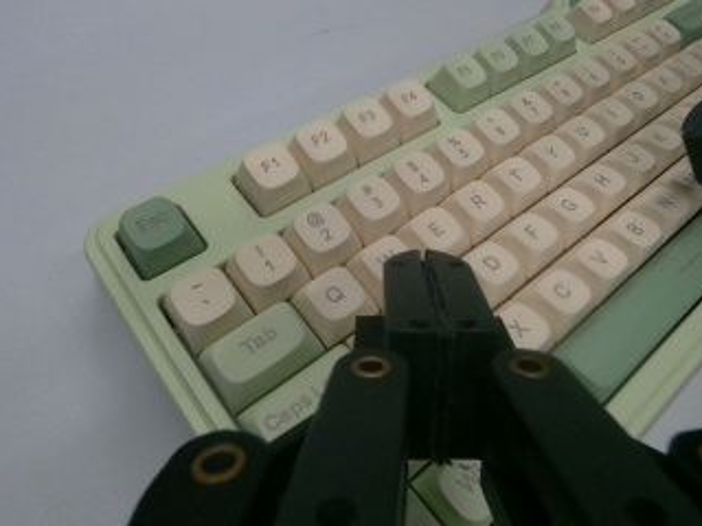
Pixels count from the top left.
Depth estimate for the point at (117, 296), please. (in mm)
About 131 mm.

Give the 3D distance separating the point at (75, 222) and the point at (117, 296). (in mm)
About 69 mm.

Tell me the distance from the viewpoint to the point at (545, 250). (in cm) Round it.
About 14 cm.

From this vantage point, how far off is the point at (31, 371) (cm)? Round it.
About 15 cm.

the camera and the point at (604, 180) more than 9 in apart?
No.

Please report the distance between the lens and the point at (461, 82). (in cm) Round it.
About 17 cm.

